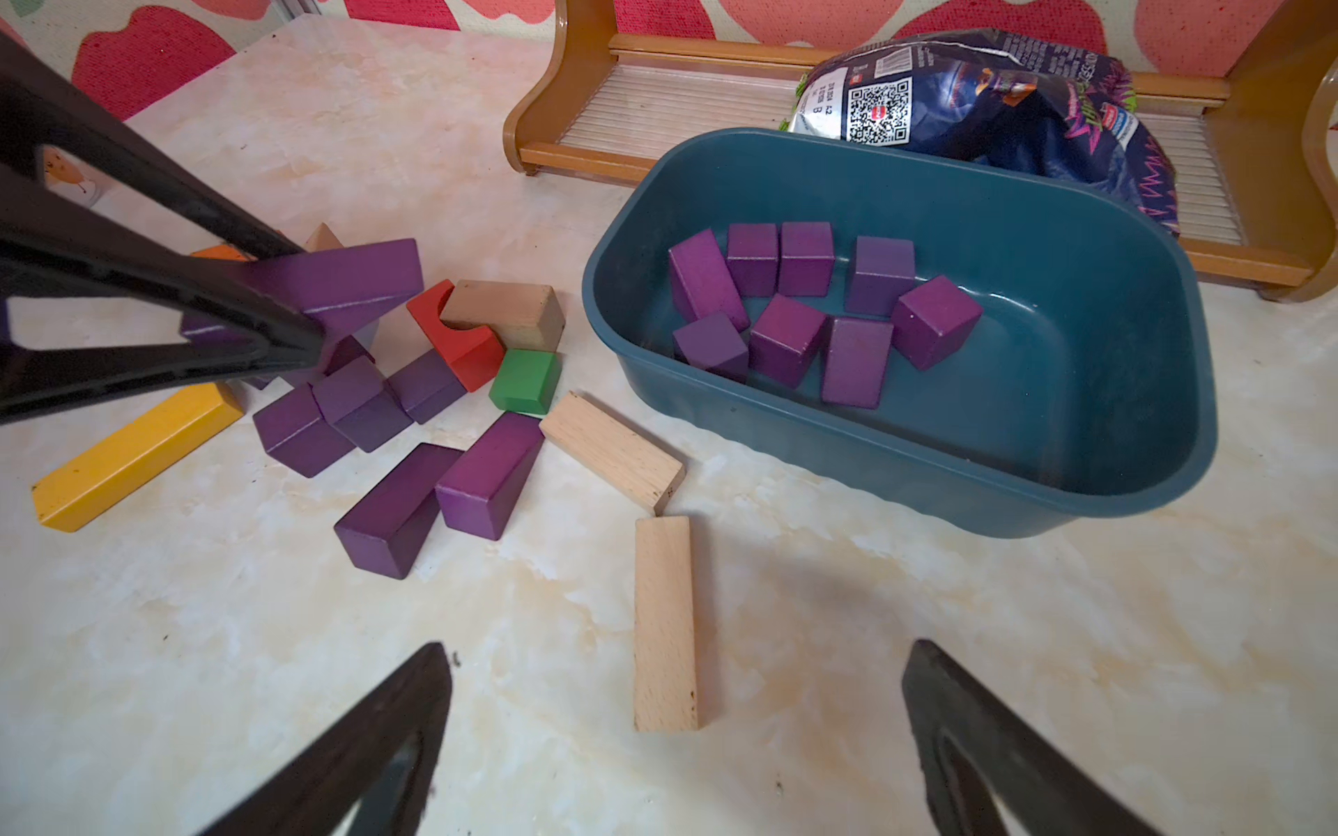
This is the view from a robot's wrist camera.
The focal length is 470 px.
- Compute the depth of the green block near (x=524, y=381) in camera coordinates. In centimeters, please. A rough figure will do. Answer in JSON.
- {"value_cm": 26}
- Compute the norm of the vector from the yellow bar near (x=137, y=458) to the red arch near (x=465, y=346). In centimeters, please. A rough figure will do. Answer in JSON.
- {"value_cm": 18}
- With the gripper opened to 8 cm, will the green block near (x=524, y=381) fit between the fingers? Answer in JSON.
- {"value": true}
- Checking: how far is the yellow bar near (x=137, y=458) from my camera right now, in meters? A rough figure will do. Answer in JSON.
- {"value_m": 0.25}
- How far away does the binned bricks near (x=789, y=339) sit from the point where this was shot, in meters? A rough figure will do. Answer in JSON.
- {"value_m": 0.23}
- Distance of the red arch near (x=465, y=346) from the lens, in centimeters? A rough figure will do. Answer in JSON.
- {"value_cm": 26}
